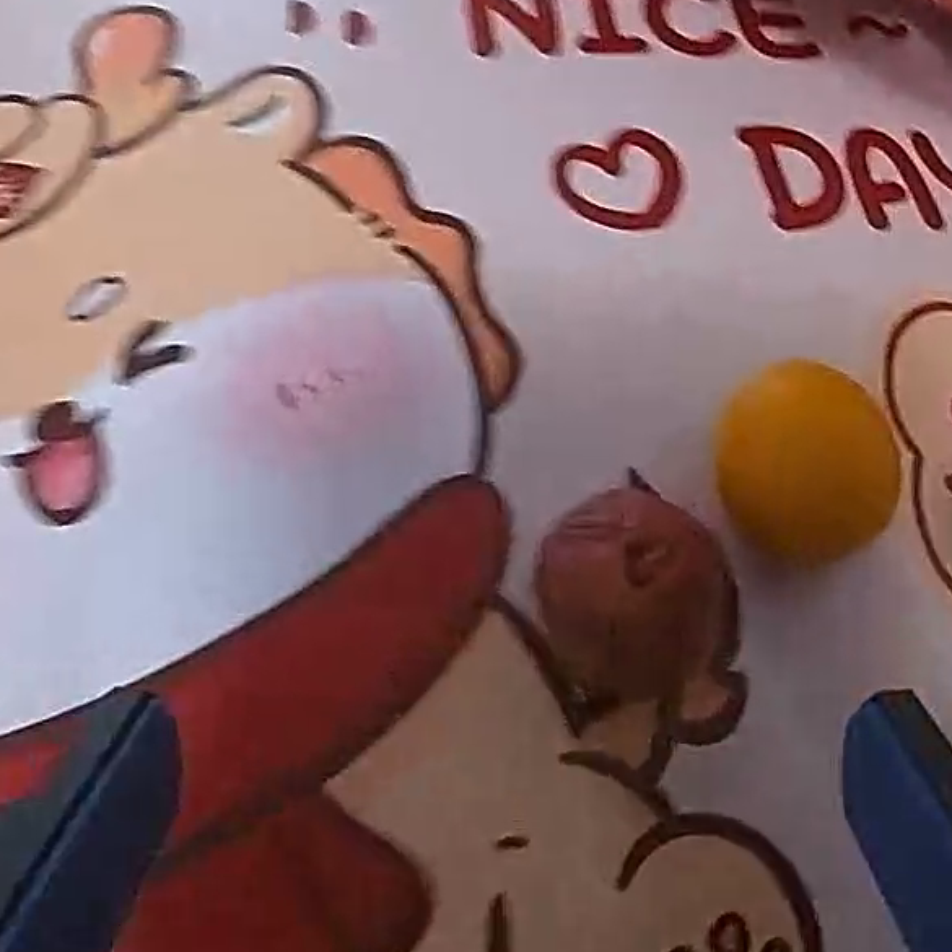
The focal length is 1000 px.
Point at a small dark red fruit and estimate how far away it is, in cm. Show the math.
Position in the image: (637, 601)
Edge pixels: (549, 640), (722, 554)
Size in pixels = sqrt((722 - 549)**2 + (640 - 554)**2) = 193 px
True size ~ 3.0 cm
Depth = focal length * true size / size in pixels = 1000 * 3.0 / 193 = 15.5 cm
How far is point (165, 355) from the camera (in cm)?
18.4
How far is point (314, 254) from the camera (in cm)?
19.7
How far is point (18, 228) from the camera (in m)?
0.195
